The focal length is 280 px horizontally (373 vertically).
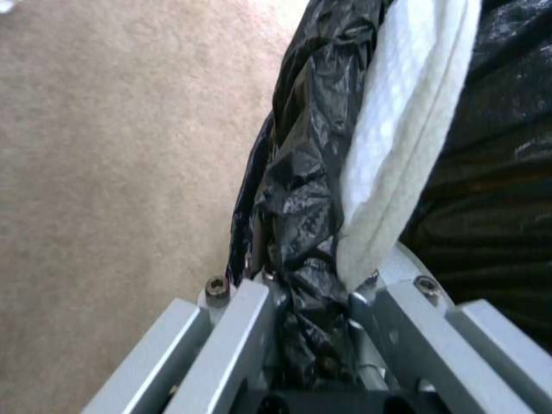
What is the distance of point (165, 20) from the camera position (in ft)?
1.655

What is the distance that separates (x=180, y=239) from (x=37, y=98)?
0.240m

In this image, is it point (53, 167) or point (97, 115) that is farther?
point (97, 115)

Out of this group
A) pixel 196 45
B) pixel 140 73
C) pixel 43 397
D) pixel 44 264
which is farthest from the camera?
pixel 196 45

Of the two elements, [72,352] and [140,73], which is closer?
[72,352]

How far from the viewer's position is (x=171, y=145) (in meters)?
0.438

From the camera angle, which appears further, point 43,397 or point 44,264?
point 44,264

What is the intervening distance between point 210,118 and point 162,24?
0.161 metres

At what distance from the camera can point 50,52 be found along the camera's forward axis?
1.334ft

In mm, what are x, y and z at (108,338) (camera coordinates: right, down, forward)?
(-199, 119, 332)

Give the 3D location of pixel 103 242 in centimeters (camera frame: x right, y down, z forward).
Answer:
(-22.2, 3.6, 36.0)

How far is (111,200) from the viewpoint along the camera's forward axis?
379mm

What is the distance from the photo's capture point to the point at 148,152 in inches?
16.52

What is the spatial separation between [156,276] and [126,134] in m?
0.167

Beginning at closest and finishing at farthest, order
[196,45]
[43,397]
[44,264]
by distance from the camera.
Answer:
[43,397], [44,264], [196,45]

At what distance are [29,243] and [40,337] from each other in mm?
85

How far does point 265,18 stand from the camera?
1.996 feet

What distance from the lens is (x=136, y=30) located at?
18.66 inches

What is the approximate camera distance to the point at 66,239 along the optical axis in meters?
0.346

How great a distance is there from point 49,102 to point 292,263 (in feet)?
1.468

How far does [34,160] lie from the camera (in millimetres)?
357

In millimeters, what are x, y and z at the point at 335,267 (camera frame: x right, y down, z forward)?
(20, 16, 98)

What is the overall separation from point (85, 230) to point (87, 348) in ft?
0.356
